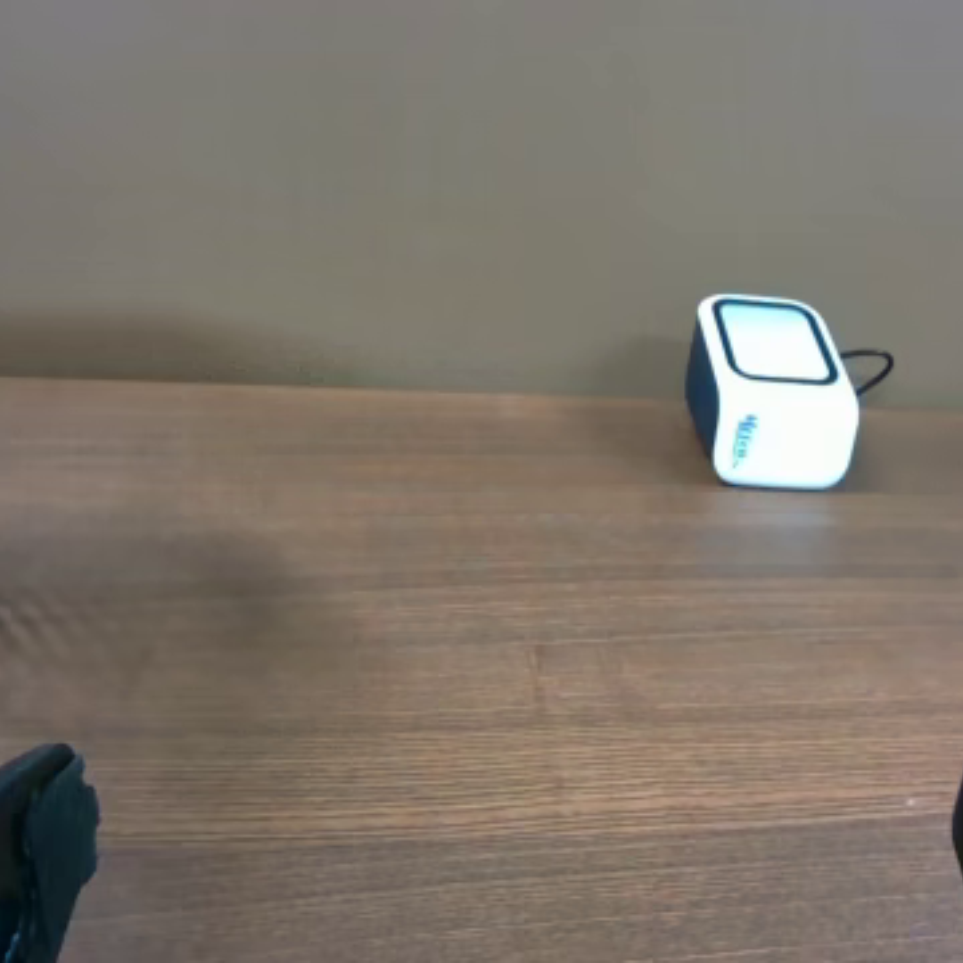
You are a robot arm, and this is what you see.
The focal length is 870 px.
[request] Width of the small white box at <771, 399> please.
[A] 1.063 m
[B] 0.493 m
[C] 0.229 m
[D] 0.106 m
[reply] [D]
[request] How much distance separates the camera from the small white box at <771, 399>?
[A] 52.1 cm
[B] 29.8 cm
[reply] [A]
